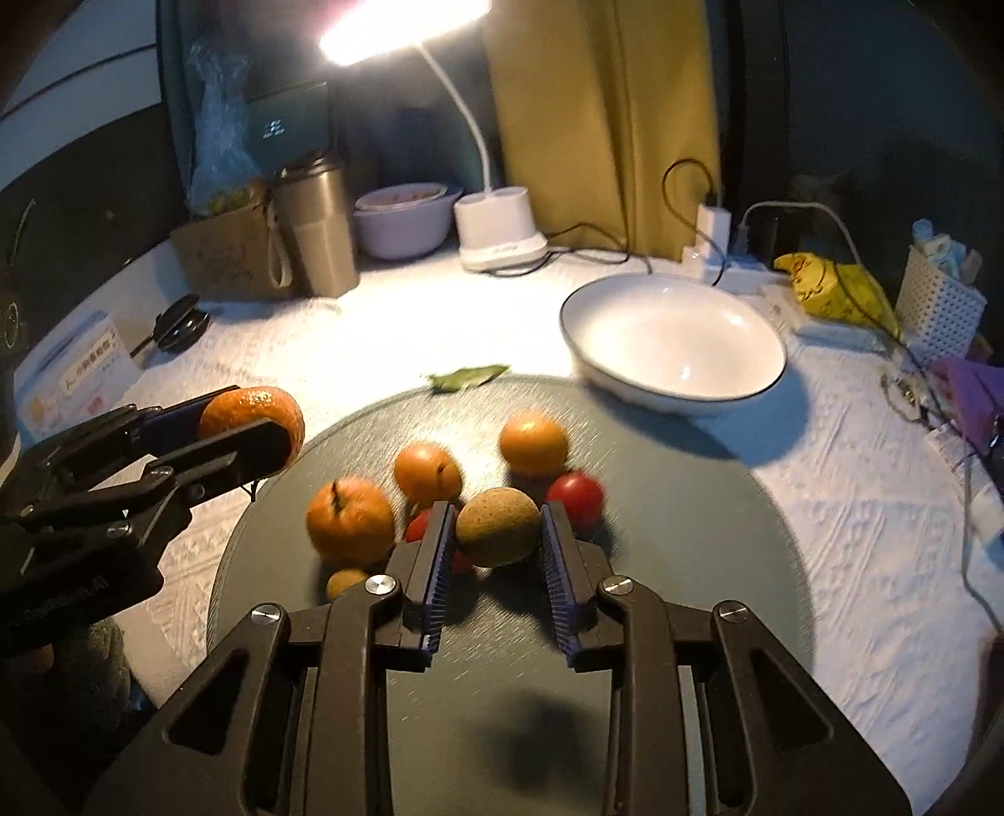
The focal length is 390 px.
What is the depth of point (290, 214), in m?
0.326
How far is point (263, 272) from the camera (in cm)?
38.4
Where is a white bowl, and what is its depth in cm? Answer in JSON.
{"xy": [671, 344], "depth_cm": 27.9}
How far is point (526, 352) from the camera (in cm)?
29.7
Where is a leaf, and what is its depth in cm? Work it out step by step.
Location: (469, 378)
Edge pixels: (431, 386), (508, 369)
Apparent size = sqrt((508 - 431)**2 + (386 - 369)**2) = 79 px
Physical size ~ 5.6 cm
Depth = focal length * physical size / apparent size = 390 * 5.6 / 79 = 27.6 cm
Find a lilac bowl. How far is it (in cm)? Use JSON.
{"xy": [399, 233], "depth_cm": 41.7}
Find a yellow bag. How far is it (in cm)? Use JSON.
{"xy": [807, 265], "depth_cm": 27.3}
